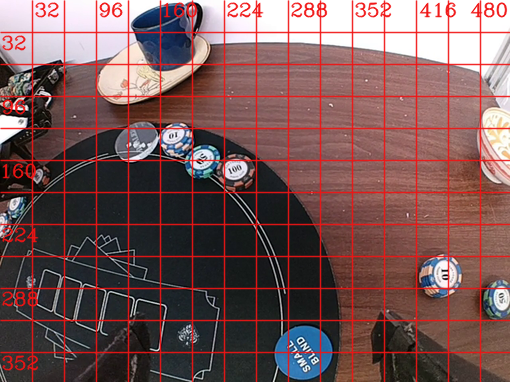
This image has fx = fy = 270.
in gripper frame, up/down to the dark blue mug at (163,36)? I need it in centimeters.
Up: 15.5 cm.
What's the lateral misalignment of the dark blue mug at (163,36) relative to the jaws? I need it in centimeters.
Left: 13.8 cm.
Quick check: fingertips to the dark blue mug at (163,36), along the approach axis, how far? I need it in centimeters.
32.3 cm.
